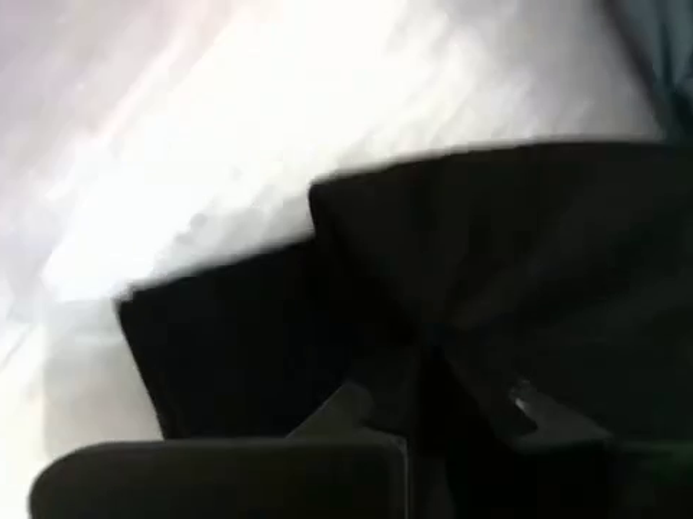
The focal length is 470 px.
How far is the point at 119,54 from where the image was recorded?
0.121m

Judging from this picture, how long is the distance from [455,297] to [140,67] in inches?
4.02

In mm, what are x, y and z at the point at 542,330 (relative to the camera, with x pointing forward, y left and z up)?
(139, -60, -22)

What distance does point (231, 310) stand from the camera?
126mm

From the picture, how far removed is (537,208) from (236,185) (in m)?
0.090

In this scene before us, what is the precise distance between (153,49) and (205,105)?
0.018 metres

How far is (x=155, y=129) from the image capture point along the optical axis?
0.123 m

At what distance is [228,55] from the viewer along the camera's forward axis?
5.00 inches

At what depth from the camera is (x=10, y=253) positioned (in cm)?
11.6

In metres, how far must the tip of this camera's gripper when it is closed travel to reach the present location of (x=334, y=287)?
0.033

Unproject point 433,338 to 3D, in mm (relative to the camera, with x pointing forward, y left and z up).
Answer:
(94, -18, -16)

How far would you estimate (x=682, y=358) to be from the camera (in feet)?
0.487

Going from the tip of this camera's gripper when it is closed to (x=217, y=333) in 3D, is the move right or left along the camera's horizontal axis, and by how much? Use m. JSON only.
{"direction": "left", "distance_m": 0.052}

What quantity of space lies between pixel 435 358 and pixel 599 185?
0.322 feet

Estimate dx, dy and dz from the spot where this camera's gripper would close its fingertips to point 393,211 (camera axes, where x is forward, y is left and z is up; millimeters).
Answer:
(23, 5, 34)

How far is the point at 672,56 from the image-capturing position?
148mm

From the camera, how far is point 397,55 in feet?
0.450

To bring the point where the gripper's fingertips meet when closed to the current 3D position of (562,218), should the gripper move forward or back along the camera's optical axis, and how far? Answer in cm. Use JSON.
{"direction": "forward", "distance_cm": 3.3}

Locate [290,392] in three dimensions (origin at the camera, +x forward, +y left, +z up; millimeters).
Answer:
(128, 15, -36)

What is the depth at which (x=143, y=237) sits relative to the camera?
123 mm

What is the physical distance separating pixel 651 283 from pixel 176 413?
0.492 ft

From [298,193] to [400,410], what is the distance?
0.080m
